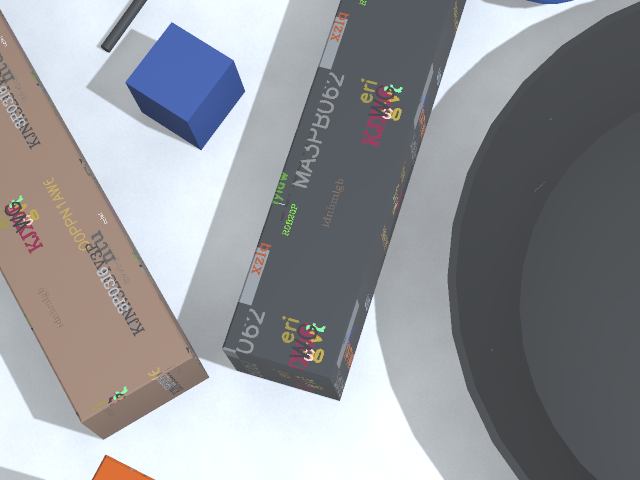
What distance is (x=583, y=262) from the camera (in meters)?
0.59

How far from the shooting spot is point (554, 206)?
1.961 feet

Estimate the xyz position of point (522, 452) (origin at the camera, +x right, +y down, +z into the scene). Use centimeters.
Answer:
(7.2, 7.5, 53.7)

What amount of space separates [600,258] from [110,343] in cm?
19.2

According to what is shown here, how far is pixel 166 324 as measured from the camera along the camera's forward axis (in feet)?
1.85

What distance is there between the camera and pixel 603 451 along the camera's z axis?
1.860 ft

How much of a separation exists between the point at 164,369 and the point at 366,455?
0.09m

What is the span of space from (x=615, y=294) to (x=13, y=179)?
0.780ft

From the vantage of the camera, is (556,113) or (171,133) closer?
(556,113)

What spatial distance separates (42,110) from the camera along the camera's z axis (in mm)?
597

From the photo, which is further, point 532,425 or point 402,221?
point 402,221

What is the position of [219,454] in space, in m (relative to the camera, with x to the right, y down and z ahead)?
(-0.039, 0.083, 0.585)

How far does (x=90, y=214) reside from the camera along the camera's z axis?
1.907 feet

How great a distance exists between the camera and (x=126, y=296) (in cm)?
57.0

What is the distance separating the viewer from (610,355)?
578 millimetres

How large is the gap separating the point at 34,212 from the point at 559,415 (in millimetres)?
215
